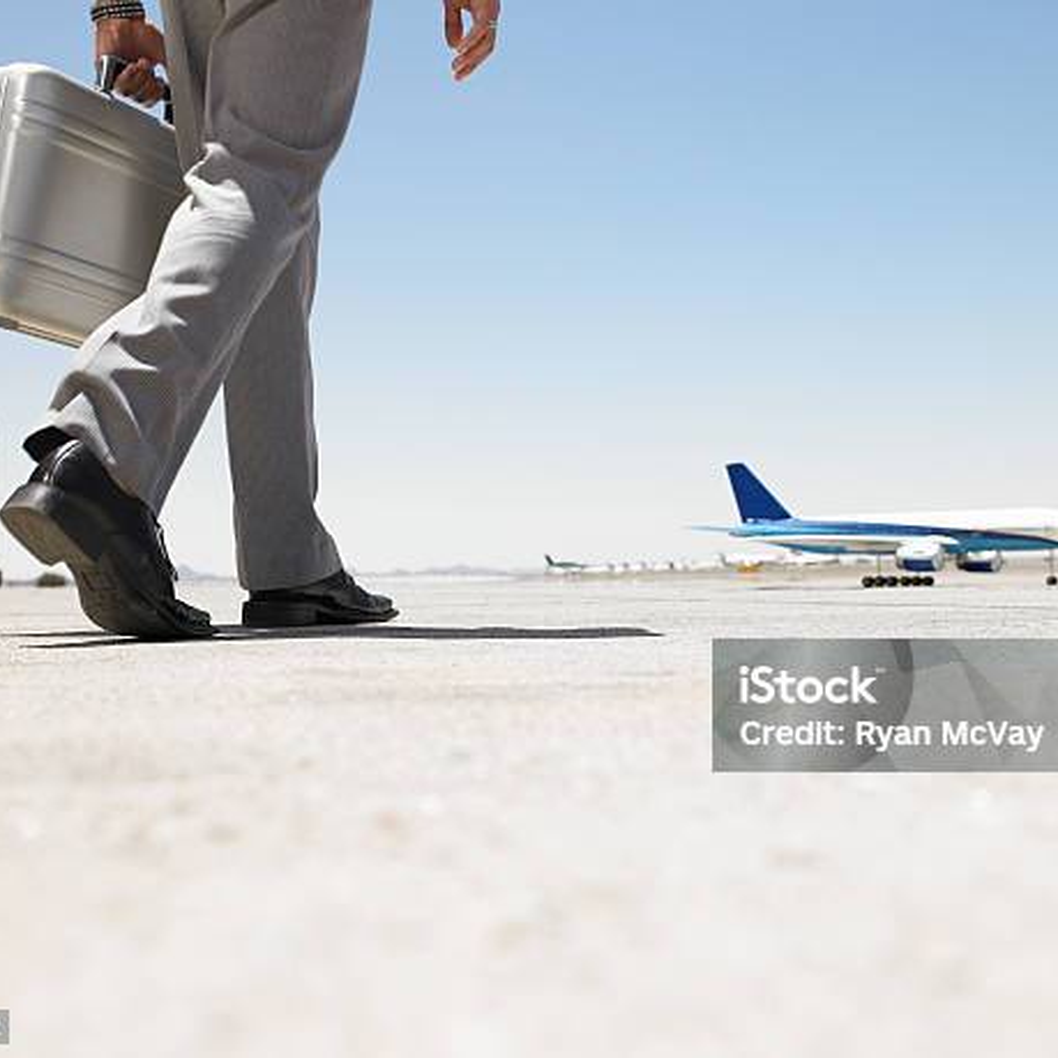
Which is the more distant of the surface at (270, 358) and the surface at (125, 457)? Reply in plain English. The surface at (270, 358) is further.
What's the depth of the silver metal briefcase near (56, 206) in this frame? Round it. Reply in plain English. It's 9 feet away.
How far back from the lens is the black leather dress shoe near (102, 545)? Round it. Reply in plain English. The depth is 8 feet.
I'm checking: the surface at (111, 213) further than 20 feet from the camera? No
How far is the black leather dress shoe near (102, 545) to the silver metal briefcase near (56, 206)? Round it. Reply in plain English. They're about 2 feet apart.
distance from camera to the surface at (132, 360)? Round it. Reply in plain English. About 8 feet.
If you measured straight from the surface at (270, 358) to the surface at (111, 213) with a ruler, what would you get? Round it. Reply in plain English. Somewhere around 1 foot.
